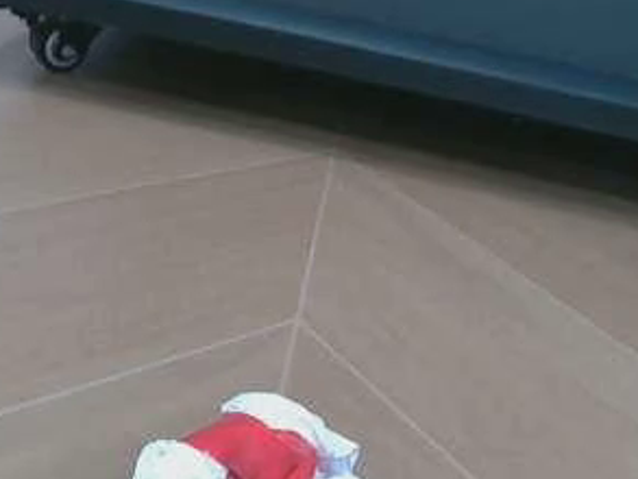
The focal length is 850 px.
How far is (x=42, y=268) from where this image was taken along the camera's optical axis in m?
0.41

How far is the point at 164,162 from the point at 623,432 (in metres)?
0.30

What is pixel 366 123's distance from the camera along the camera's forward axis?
0.63 m

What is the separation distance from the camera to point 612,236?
55.5cm

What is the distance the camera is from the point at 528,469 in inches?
14.05

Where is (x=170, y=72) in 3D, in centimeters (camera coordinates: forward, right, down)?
(64.5, -11.3, -12.5)

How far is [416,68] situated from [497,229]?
108 mm

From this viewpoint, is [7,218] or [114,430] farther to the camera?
[7,218]

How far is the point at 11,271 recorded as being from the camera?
0.40 m

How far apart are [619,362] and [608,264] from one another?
0.10 m

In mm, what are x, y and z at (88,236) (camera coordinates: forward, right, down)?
(441, -122, -2)

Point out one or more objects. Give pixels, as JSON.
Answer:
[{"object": "crumpled red-and-white wrapper", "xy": [242, 458]}]

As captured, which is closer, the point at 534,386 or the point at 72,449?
the point at 72,449

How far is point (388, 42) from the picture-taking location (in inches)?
20.24

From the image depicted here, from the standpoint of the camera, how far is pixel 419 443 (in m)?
0.36

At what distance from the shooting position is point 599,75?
1.728ft

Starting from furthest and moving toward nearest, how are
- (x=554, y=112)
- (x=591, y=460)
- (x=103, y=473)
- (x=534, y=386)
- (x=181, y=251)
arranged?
1. (x=554, y=112)
2. (x=181, y=251)
3. (x=534, y=386)
4. (x=591, y=460)
5. (x=103, y=473)

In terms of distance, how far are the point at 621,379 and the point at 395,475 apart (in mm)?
148
